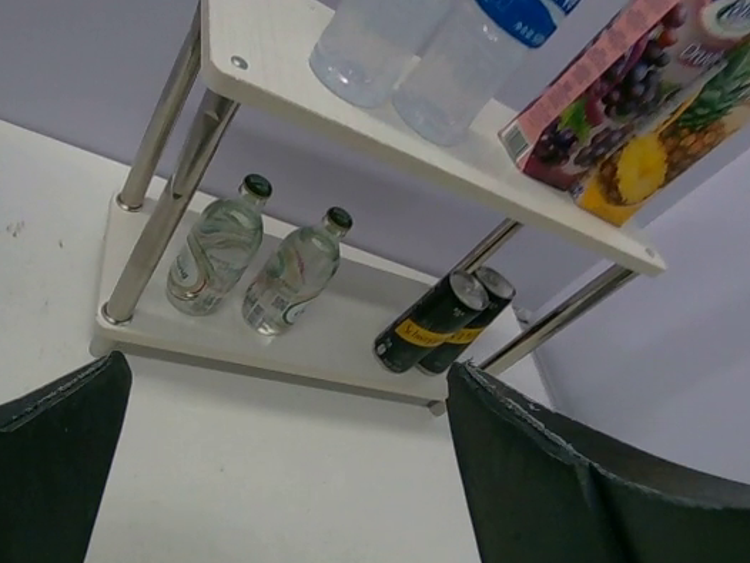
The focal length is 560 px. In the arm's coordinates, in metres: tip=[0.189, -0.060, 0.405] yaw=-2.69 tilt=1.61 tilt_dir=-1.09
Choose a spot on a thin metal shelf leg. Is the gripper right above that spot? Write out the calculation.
Thin metal shelf leg: pixel (217, 110)
Spot straight below the gripper: below the image
Offset right in the image: about -0.017 m
Offset up in the image: about 0.260 m
Image right, in the arm's axes = (cos(yaw), sin(yaw)) = (cos(-2.69), sin(-2.69)) = (-0.900, -0.436)
Image up, in the arm's axes = (-sin(yaw), cos(yaw)) = (0.436, -0.900)
Move = offset right * image right + offset up * image up = -0.017 * (-0.900, -0.436) + 0.260 * (0.436, -0.900) = (0.129, -0.227) m
New position = tip + move = (0.189, -0.060) + (0.129, -0.227) = (0.318, -0.287) m
Length of the move = sqrt(0.129^2 + (-0.227)^2) = 0.261 m
Lined up (within 0.02 m)? 0.261 >= 0.02, so no
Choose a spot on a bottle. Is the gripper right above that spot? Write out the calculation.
Bottle: pixel (302, 265)
Spot straight below the gripper: below the image
Offset right in the image: about 0.125 m
Offset up in the image: about 0.308 m
Image right, in the arm's axes = (cos(yaw), sin(yaw)) = (cos(-2.69), sin(-2.69)) = (-0.900, -0.436)
Image up, in the arm's axes = (-sin(yaw), cos(yaw)) = (0.436, -0.900)
Move = offset right * image right + offset up * image up = 0.125 * (-0.900, -0.436) + 0.308 * (0.436, -0.900) = (0.022, -0.332) m
New position = tip + move = (0.189, -0.060) + (0.022, -0.332) = (0.211, -0.392) m
Length of the move = sqrt(0.022^2 + (-0.332)^2) = 0.333 m
Lined up (within 0.02 m)? 0.333 >= 0.02, so no
